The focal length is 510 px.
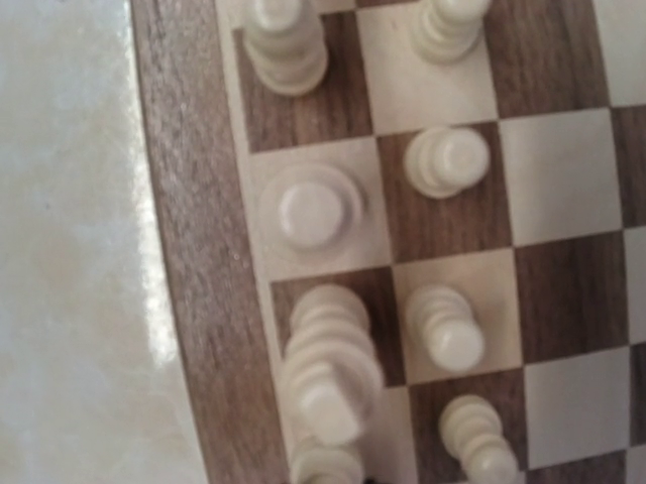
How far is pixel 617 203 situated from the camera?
11.8cm

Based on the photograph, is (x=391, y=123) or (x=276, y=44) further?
(x=391, y=123)

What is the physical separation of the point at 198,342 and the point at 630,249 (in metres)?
0.112

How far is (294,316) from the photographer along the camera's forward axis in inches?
4.59

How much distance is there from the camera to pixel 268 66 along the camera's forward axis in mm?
94

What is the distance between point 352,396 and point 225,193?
65 mm

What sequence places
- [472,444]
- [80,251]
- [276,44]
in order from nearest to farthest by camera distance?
[276,44] → [472,444] → [80,251]

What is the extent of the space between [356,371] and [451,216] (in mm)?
56

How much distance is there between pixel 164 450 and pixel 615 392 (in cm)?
13.6

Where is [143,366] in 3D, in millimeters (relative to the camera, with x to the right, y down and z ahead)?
(-54, 38, 153)

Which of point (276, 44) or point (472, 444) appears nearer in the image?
point (276, 44)

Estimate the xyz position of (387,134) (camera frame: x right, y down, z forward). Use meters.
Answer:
(0.016, -0.025, 0.118)

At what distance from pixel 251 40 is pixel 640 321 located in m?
0.116

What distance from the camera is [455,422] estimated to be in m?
0.117

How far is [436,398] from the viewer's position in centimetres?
12.5

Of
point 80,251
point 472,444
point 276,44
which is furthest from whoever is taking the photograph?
point 80,251

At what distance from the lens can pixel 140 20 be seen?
117 millimetres

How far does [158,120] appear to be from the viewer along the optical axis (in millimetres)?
120

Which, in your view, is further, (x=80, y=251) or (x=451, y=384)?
(x=80, y=251)

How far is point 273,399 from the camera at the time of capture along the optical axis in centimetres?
12.6

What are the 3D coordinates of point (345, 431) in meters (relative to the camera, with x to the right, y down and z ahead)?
(0.004, 0.026, 0.069)

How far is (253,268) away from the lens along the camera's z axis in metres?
0.123
